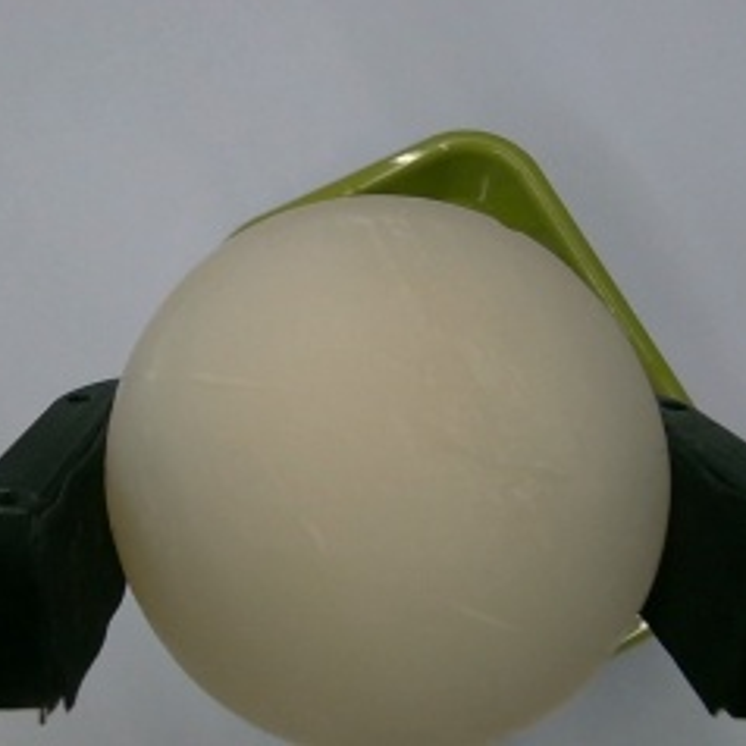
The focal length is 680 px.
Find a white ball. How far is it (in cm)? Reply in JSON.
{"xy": [387, 449], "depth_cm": 6.7}
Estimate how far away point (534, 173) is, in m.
0.179
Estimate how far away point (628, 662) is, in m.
0.180
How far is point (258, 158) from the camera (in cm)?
22.2
